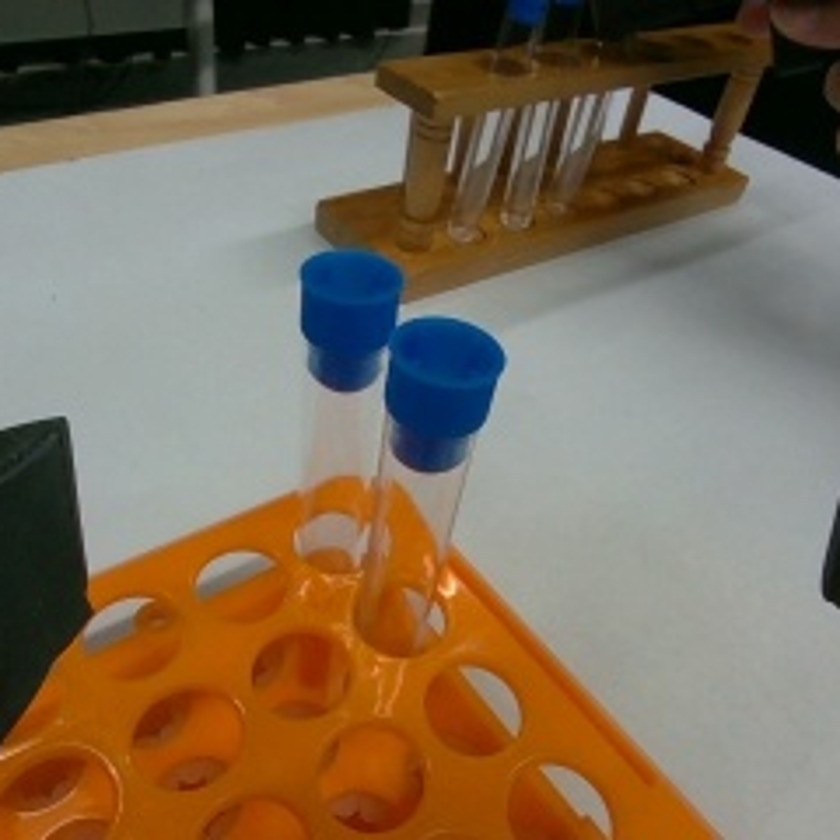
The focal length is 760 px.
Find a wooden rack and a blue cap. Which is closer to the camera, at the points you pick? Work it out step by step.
Wooden rack: at (656, 180), depth ≈ 40.4 cm
Blue cap: at (348, 278), depth ≈ 12.0 cm
Comparison: 12.0 < 40.4
Closer to the camera: blue cap
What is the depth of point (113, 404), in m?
0.25
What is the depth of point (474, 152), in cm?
30.8
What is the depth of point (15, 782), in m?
0.12
